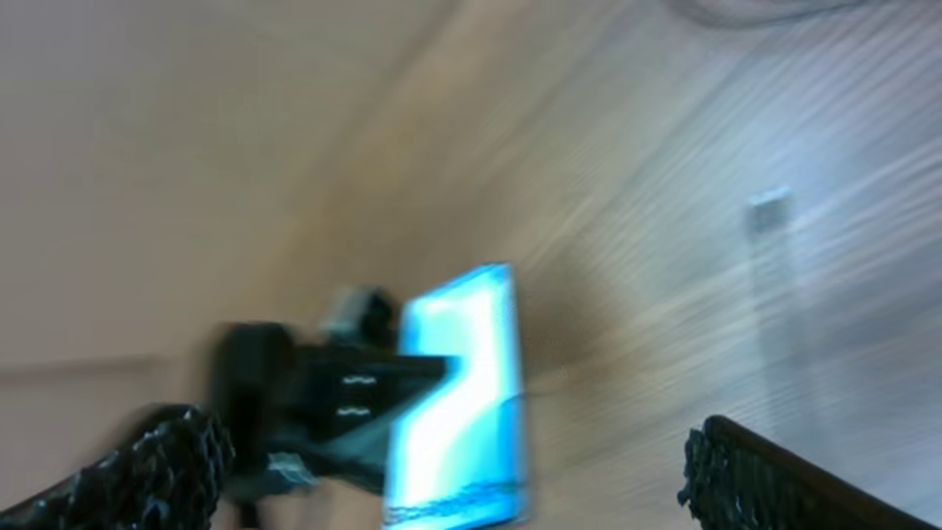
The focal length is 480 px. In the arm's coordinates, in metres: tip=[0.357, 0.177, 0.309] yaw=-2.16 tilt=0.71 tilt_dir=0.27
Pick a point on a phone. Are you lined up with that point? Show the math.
Phone: pixel (457, 468)
Going straight down, the gripper lands at: (696, 313)
Error right in the image ≈ -0.088 m
Error up in the image ≈ -0.071 m
Image right, in the arm's axes = (cos(yaw), sin(yaw)) = (cos(-2.16), sin(-2.16)) = (-0.556, -0.831)
Image up, in the arm's axes = (-sin(yaw), cos(yaw)) = (0.831, -0.556)
Move = error right * image right + error up * image up = -0.088 * (-0.556, -0.831) + (-0.071) * (0.831, -0.556) = (-0.010, 0.113) m
New position = tip + move = (0.357, 0.177) + (-0.010, 0.113) = (0.347, 0.290) m
Distance to move = sqrt((-0.010)^2 + 0.113^2) = 0.113 m
Lined up (within 0.02 m)? 0.113 >= 0.02, so no
